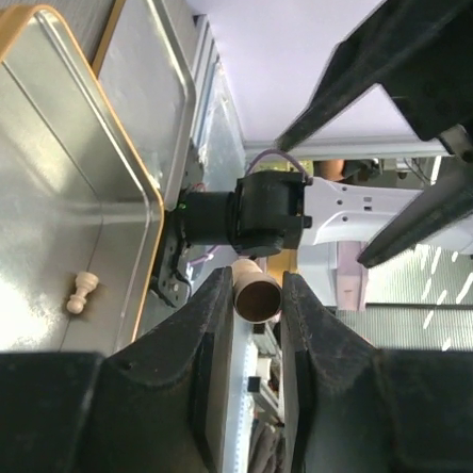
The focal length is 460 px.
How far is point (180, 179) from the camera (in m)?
0.526
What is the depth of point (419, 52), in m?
0.192
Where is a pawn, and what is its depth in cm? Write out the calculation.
Position in the image: (87, 281)
Endpoints: (75, 313), (89, 273)
Size in the image = sqrt((89 - 75)**2 + (313 - 273)**2) = 42 px
Actual size ~ 2.9 cm
Distance from the camera = focal length * actual size / size in the image = 460 * 2.9 / 42 = 31.8 cm
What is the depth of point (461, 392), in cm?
3.2
